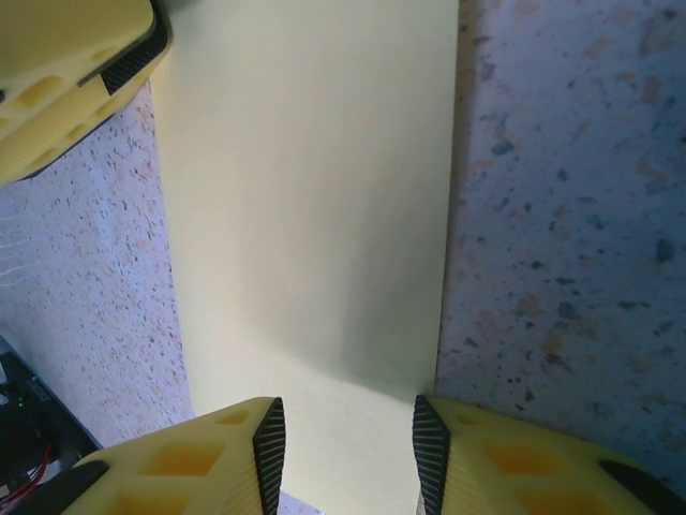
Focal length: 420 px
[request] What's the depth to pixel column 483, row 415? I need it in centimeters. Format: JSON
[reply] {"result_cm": 7.8}
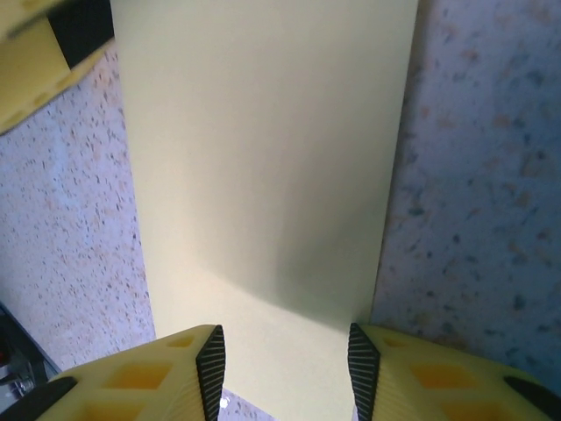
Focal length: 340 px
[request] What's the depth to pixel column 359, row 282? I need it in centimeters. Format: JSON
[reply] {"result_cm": 8.7}
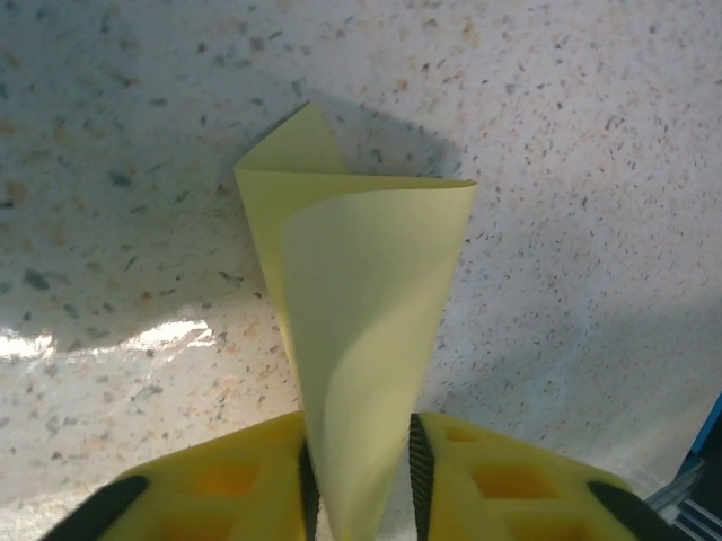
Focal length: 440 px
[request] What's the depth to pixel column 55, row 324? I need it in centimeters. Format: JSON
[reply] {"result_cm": 9.4}
